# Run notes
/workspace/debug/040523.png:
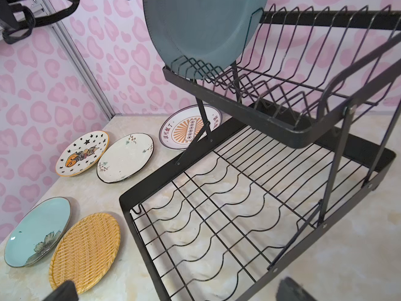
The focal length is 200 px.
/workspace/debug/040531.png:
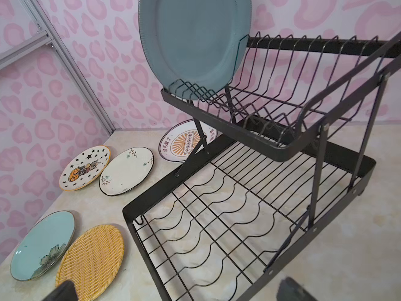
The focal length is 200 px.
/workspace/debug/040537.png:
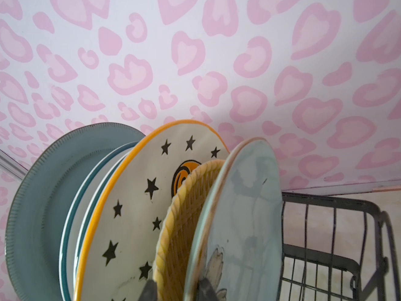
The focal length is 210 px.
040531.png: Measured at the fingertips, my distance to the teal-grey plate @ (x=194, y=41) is 37.3 cm.
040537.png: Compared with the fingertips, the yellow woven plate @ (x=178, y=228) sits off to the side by 0.3 cm right.
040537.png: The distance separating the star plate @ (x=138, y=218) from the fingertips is 6.2 cm.
